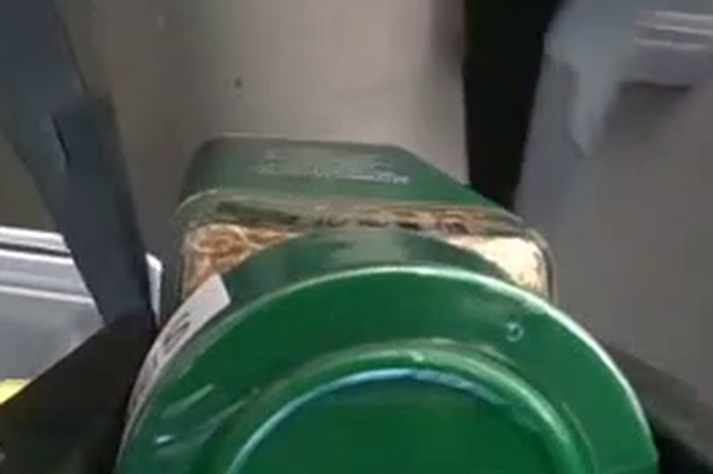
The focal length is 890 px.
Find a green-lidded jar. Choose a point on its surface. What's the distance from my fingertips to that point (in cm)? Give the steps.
Where the fingertips would meet: at (340, 350), depth ≈ 10.9 cm
Green-lidded jar: at (391, 469), depth ≈ 6.9 cm
Ahead = object depth - fingertip depth = 6.9 - 10.9 = -4.0 cm
Right of the fingertips ≈ 0.0 cm
Down from the fingertips ≈ 0.3 cm
Total distance = √(ahead² + right² + down²) = √((-4.0)² + 0.0² + 0.3²) = 4.0 cm
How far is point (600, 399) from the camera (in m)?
0.07
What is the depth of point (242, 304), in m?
0.07
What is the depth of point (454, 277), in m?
0.07
